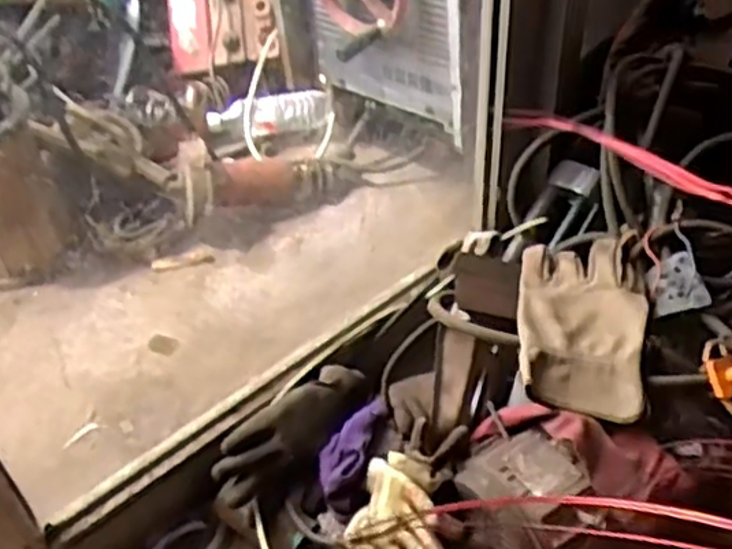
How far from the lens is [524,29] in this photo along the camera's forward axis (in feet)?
3.068

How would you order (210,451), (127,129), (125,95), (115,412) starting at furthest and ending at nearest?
(125,95) → (127,129) → (115,412) → (210,451)

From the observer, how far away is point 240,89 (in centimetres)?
149.5

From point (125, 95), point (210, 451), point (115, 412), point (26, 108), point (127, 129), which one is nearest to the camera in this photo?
point (210, 451)

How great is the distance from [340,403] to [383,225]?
422mm

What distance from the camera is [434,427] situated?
33.30 inches

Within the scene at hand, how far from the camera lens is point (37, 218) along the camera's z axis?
1.234m

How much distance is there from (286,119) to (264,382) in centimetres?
64.0

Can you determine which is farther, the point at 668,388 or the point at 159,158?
the point at 159,158

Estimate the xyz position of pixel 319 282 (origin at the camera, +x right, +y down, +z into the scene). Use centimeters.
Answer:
(-6.8, 1.2, 121.2)

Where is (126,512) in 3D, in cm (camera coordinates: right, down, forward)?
(-25.8, 25.7, 89.9)

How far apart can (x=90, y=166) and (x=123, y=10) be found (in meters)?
0.346

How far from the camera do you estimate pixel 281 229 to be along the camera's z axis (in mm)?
1318

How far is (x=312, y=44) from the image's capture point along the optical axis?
1372 millimetres

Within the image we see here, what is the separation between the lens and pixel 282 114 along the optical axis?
1462 mm

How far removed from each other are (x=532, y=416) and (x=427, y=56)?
0.630 meters

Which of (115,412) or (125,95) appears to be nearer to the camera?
(115,412)

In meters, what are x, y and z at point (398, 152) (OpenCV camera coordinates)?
(0.057, -0.210, 1.433)

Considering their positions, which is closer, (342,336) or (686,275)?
(686,275)

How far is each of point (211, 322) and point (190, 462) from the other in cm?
31.7

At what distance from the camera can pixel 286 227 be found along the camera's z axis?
4.346 ft

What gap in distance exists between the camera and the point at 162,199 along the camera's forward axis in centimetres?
130.8

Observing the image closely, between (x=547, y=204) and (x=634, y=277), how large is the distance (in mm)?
203
